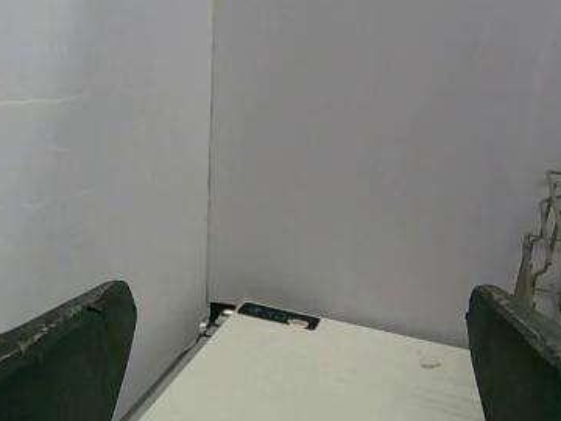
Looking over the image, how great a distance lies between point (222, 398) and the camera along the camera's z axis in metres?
0.654

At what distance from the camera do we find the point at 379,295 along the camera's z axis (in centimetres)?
79.3

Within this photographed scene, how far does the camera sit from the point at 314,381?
689 millimetres

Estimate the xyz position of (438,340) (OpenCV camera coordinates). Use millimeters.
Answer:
(208, 171, 787)

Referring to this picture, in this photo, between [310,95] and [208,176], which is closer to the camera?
[310,95]

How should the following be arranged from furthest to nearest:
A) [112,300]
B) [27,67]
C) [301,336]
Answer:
[301,336], [27,67], [112,300]

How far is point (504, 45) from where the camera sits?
0.653m

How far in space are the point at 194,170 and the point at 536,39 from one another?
0.417 meters

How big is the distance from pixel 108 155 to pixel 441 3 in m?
0.386

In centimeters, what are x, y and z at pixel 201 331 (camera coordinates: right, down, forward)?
(-10.8, 16.8, 85.5)

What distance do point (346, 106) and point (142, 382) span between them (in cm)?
40.0

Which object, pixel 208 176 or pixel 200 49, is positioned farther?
pixel 208 176

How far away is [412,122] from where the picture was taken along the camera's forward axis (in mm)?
710

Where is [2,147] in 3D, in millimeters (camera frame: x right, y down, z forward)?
(-193, -44, 438)

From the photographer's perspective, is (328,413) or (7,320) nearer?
(7,320)

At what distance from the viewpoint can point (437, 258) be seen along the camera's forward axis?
0.753 m

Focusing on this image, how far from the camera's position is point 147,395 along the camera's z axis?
721 millimetres

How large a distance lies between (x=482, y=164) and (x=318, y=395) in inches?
12.70

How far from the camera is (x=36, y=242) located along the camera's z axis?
0.490 metres

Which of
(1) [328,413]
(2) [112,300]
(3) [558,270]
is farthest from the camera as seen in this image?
(3) [558,270]

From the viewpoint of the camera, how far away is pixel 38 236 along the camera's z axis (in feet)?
1.610

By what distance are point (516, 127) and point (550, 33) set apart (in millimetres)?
105

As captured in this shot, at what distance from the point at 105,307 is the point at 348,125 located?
0.623 m
